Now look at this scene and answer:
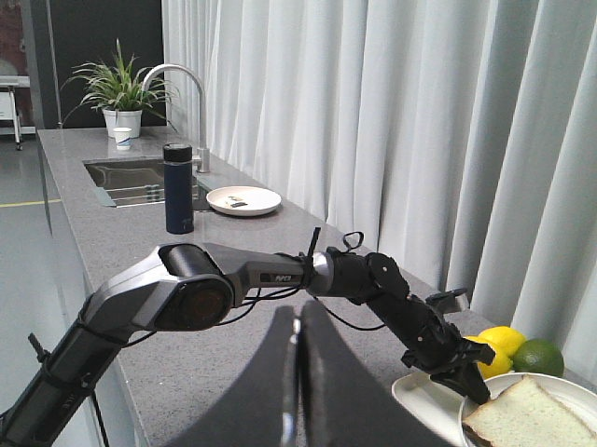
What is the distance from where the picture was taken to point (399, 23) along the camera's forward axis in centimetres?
97.5

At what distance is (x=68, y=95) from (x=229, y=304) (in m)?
2.20

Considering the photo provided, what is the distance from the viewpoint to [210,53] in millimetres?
1888

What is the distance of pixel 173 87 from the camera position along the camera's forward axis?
7.745 ft

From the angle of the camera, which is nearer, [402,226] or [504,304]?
[504,304]

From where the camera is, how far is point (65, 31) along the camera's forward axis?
2172 mm

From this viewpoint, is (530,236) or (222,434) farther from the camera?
(530,236)

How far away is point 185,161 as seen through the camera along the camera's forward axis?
1.10m

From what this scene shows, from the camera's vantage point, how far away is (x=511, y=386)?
634 millimetres

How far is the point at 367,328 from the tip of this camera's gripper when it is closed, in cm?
72.7

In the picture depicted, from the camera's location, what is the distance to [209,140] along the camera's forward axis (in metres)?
2.04

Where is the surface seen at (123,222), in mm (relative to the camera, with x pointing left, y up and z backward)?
(450, -24, -1205)

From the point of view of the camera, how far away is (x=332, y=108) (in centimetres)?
123.3

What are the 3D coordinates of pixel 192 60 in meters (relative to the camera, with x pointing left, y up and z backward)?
(0.464, 0.689, -2.079)

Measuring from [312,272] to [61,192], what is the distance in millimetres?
1125

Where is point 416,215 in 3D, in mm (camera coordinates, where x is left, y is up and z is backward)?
(-262, -6, -998)

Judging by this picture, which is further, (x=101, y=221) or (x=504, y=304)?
(x=101, y=221)

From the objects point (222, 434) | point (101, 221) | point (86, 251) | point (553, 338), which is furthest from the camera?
point (101, 221)

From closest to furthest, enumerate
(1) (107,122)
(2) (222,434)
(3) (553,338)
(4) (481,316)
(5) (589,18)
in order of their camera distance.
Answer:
1. (2) (222,434)
2. (5) (589,18)
3. (3) (553,338)
4. (4) (481,316)
5. (1) (107,122)

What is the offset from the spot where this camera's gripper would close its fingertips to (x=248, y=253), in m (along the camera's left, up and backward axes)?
(0.056, -0.015, -0.404)

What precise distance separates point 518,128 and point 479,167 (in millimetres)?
105

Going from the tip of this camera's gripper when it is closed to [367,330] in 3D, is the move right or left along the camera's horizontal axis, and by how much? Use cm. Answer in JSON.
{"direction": "right", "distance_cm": 12.4}

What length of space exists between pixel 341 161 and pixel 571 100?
0.55 meters

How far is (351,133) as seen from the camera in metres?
1.14

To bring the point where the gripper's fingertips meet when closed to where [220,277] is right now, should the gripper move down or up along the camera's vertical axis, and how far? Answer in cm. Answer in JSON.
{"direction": "down", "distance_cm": 3.1}

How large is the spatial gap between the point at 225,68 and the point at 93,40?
2.835 ft

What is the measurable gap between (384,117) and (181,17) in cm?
145.7
